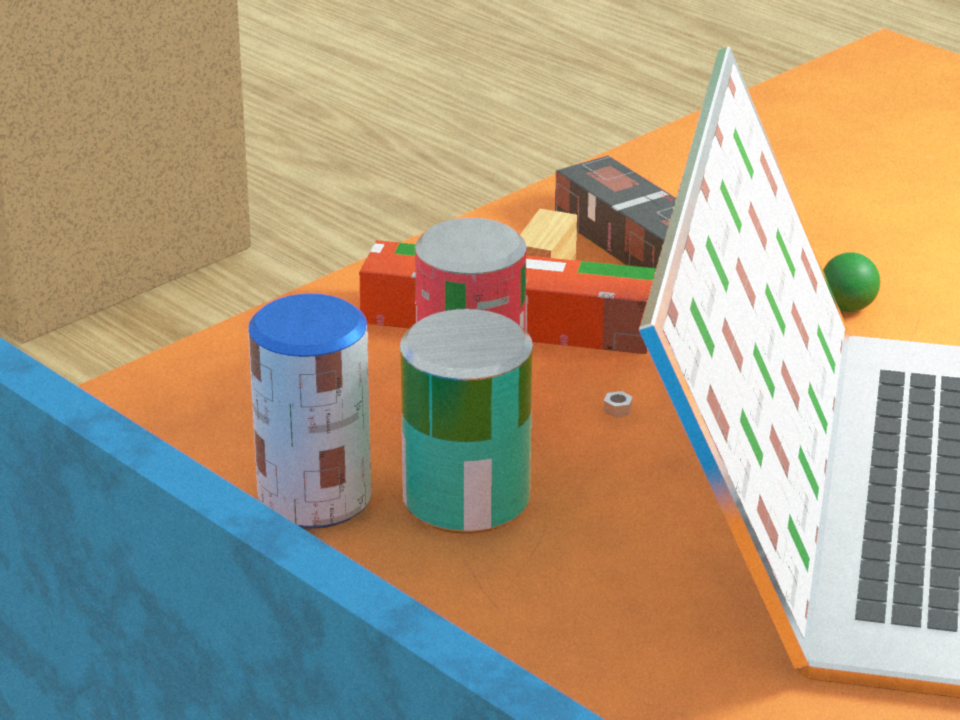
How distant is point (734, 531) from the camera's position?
1.167 metres

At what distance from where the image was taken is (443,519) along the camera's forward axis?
131.3cm

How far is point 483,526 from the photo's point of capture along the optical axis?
1314mm

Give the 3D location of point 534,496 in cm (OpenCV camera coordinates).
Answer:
(3.2, 8.0, 135.3)

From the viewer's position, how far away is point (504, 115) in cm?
350.9

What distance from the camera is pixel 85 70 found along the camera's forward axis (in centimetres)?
282.1

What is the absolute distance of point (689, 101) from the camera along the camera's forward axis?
3.554 m

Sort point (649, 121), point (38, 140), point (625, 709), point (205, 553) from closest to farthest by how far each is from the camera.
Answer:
point (205, 553) < point (625, 709) < point (38, 140) < point (649, 121)

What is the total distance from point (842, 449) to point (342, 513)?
0.988 feet

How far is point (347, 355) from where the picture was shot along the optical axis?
4.170 ft

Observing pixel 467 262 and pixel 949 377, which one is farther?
pixel 949 377

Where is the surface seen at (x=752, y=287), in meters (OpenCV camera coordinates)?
(0.153, -0.041, 1.301)

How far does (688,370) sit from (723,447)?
4.7 centimetres

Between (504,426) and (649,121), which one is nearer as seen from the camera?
(504,426)

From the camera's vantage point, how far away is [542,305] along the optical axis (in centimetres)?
149.0

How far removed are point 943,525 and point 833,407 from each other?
0.401 feet

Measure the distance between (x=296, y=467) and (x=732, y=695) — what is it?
27.9 centimetres

